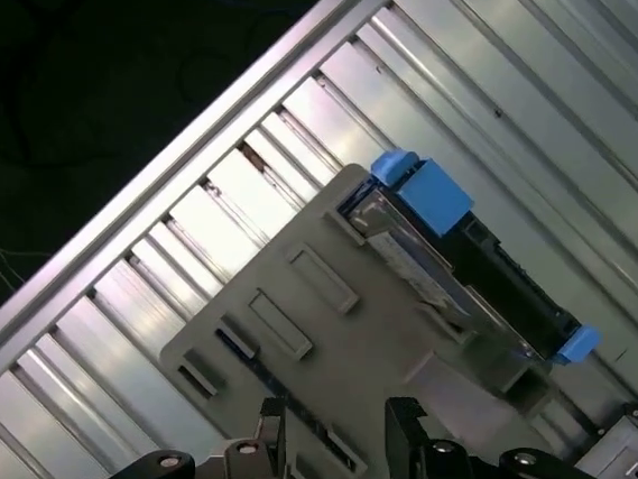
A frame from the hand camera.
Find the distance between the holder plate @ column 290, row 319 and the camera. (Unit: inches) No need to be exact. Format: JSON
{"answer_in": 13}

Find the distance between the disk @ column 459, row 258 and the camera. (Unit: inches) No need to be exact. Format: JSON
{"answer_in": 7}

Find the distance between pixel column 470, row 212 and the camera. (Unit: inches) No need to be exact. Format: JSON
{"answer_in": 7}

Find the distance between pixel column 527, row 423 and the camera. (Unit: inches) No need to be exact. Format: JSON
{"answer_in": 8}

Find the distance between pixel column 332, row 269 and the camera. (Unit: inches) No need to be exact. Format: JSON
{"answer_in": 13}

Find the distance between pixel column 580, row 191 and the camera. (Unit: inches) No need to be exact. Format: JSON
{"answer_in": 14}

